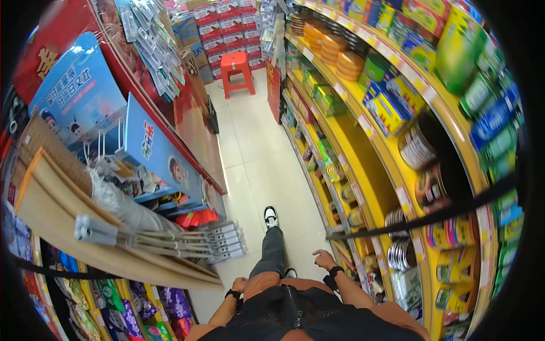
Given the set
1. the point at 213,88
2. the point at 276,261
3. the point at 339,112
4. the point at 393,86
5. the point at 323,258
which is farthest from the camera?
the point at 213,88

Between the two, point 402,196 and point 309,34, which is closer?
point 402,196

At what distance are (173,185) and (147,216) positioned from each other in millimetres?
204

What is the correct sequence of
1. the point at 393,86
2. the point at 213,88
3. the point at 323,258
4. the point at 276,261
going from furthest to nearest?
the point at 213,88 → the point at 276,261 → the point at 323,258 → the point at 393,86

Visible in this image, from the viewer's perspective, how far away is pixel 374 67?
43.4 cm

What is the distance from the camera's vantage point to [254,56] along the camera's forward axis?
5.960 ft

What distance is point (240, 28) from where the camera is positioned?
146.9 centimetres

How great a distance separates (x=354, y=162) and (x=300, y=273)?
1.323 m

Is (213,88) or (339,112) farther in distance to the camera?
(213,88)

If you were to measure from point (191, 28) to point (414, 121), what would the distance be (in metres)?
1.930

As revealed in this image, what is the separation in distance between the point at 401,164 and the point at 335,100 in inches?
18.30

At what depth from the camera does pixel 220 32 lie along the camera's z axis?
4.622 feet

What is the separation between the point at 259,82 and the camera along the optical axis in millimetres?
1895

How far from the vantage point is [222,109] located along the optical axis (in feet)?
5.825

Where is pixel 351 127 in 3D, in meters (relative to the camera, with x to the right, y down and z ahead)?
(0.465, -0.208, 0.817)

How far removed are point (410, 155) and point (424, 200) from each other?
14.7cm

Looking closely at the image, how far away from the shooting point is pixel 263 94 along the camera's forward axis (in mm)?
1842

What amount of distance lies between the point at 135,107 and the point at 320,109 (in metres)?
0.820

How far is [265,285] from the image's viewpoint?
486mm

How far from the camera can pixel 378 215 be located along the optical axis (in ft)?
1.975

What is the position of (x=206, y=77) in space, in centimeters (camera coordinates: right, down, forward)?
(-68.5, -109.2, 185.3)

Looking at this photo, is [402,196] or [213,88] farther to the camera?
[213,88]

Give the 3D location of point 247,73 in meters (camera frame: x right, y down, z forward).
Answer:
(-0.158, -1.003, 1.670)
